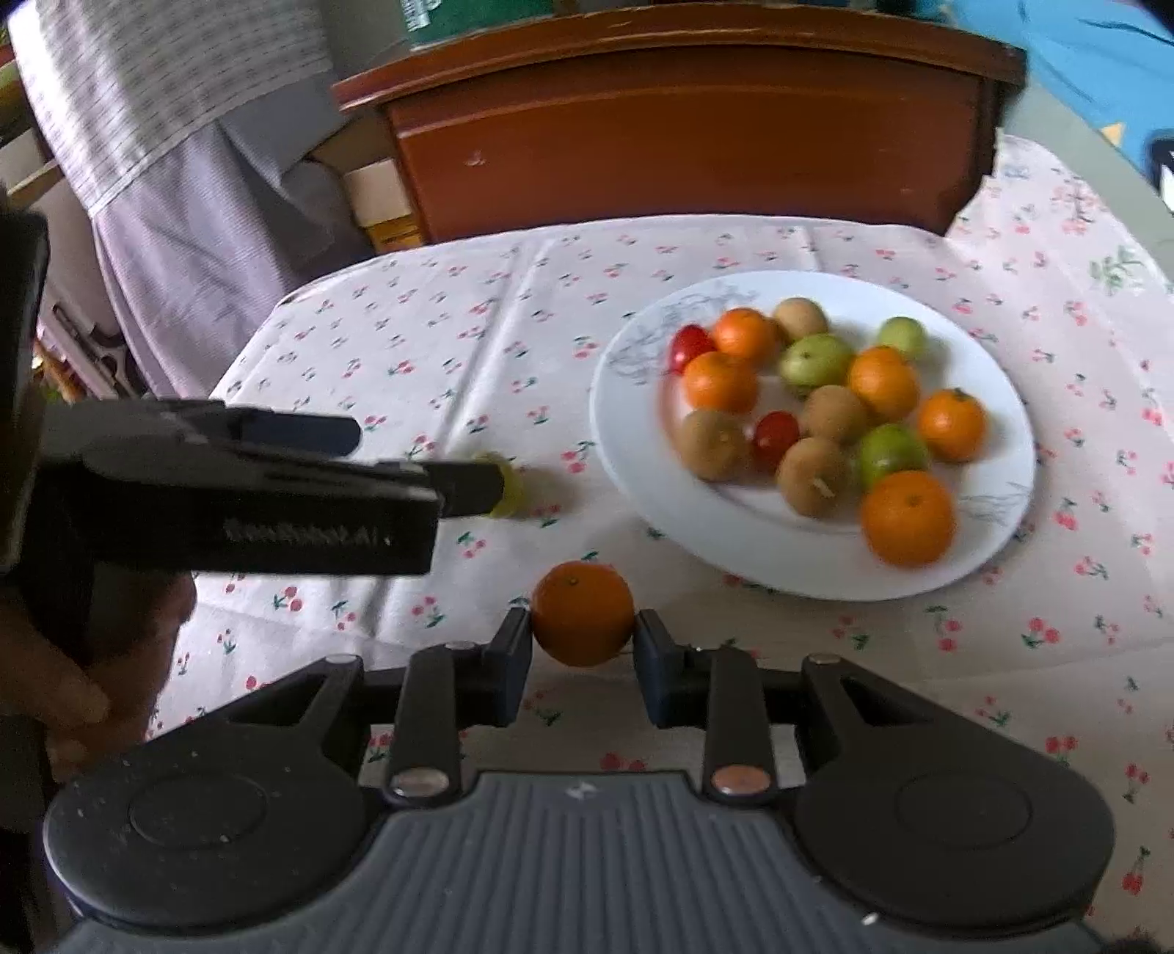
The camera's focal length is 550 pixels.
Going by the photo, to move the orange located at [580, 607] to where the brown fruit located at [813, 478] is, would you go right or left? Right
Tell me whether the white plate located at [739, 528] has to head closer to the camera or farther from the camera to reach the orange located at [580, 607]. Closer
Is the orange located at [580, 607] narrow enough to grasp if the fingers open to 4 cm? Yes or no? Yes
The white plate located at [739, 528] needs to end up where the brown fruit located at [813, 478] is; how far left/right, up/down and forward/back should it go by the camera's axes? Right: 2.5 cm, then up: 1.7 cm, then back: 1.0 cm
